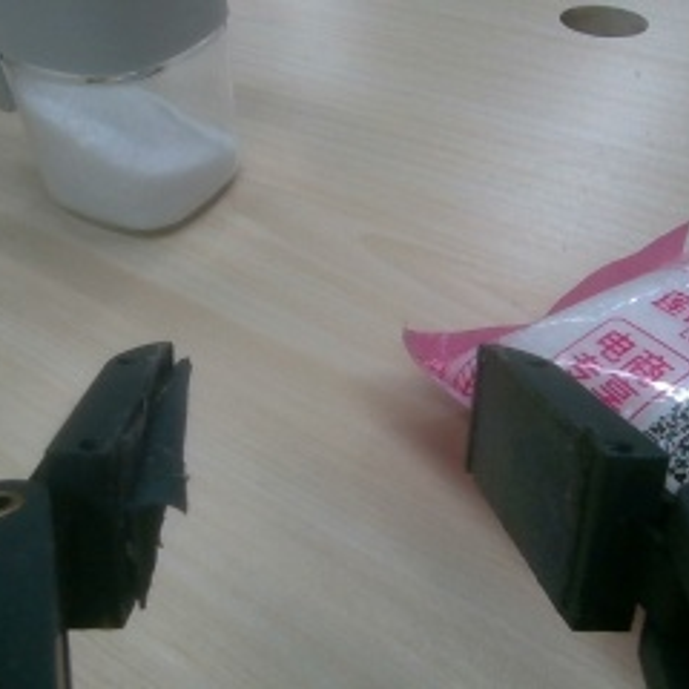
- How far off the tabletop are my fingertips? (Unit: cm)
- The tips are 7.0 cm up.
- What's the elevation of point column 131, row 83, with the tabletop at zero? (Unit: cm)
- Its height is 6.3 cm.
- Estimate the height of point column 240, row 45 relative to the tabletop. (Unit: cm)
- It's 0.0 cm up.
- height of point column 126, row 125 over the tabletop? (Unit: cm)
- Its height is 4.7 cm.
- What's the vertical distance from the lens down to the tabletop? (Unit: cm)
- It's 15.8 cm up.
